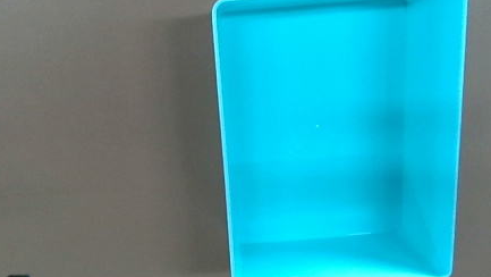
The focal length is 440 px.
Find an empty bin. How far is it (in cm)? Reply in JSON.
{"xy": [338, 149], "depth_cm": 54.8}
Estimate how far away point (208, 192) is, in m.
0.562
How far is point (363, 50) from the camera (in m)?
0.519
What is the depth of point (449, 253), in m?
0.474
